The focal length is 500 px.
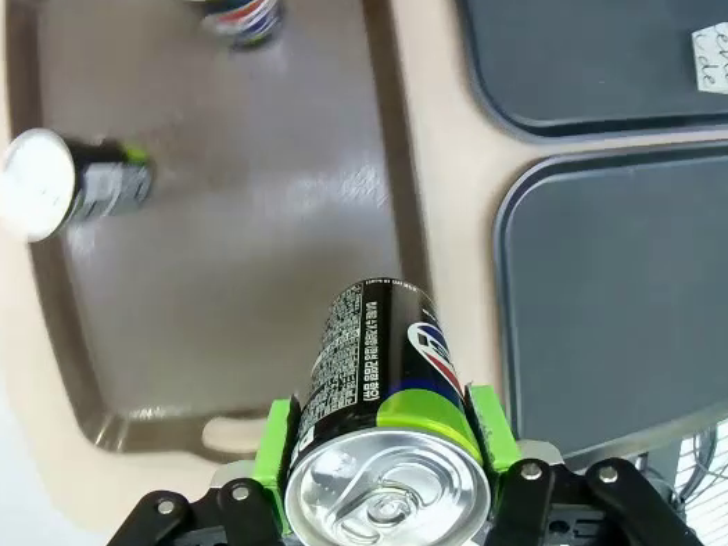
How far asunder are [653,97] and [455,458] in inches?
14.13

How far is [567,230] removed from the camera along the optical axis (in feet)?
1.165

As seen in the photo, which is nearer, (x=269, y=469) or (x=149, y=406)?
(x=269, y=469)

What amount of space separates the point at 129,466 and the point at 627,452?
44.8cm

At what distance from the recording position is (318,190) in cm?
33.9

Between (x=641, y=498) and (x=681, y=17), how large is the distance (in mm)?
406

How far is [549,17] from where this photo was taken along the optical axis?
12.61 inches

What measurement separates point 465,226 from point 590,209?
10.0cm

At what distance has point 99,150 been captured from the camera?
254 millimetres

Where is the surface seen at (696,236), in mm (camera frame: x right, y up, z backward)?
(283, 30, -363)

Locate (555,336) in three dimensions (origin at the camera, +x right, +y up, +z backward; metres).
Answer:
(0.149, -0.049, -0.372)

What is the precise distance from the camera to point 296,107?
0.326 metres

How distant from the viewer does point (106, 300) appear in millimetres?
348

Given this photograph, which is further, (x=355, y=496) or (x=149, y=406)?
(x=149, y=406)

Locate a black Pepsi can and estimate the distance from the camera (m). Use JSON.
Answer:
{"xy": [387, 392], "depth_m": 0.119}

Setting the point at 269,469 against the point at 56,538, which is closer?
the point at 269,469

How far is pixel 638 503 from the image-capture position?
0.087m

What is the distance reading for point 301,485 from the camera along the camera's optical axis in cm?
10.7
